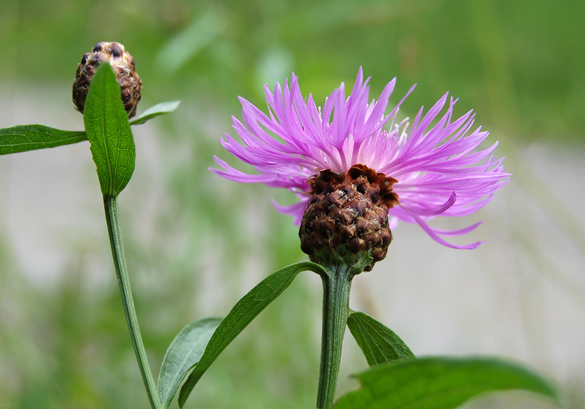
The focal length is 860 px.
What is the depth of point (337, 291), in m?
0.125
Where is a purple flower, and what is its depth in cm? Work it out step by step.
Position in the image: (366, 140)
Opposite edges: (234, 127), (508, 176)
Size in the image = √((508 − 234)² + (176 − 127)²) = 278 px
Actual size ≈ 4.4 cm
Distance from the camera = focal length × actual size ÷ size in the image = 860 × 4.4 ÷ 278 = 13.6 cm
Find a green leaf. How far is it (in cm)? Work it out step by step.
Position in the image: (244, 317)
Opposite edges: (178, 402), (306, 261)
Size in the image = √((306 − 178)² + (402 − 261)²) = 190 px
Actual size ≈ 2.6 cm
Distance from the camera = focal length × actual size ÷ size in the image = 860 × 2.6 ÷ 190 = 11.8 cm
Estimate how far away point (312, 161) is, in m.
0.138
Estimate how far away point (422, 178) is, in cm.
14.3
